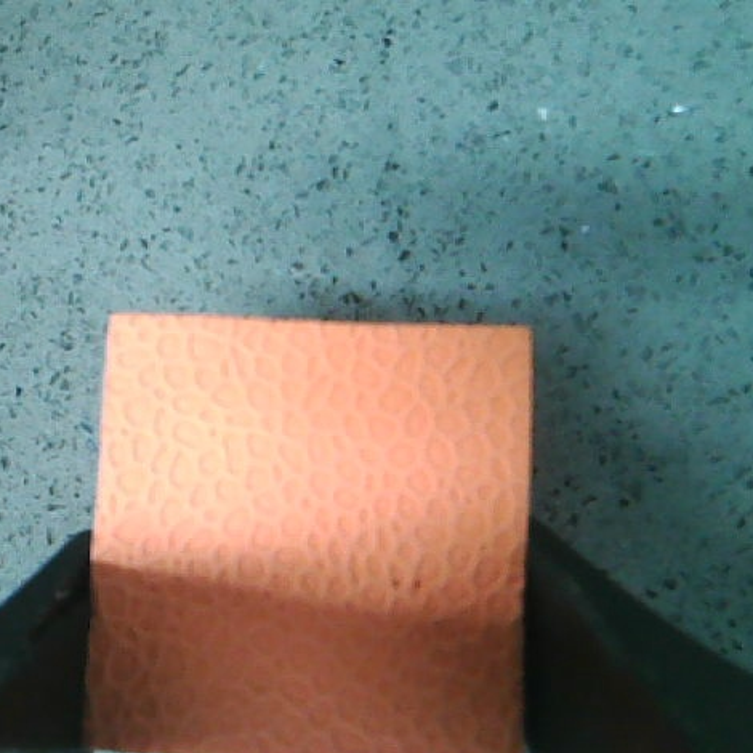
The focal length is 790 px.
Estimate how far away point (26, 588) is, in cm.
9.4
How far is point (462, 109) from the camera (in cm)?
17.7
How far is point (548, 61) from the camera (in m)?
0.175
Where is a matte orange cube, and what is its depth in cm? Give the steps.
Pixel: (314, 495)
Edges: (94, 535), (525, 549)
Size in pixels = sqrt((525 - 94)^2 + (549 - 535)^2) = 431 px
Actual size ≈ 5.7 cm
Depth = focal length * actual size / size in pixels = 790 * 5.7 / 431 = 10.4 cm
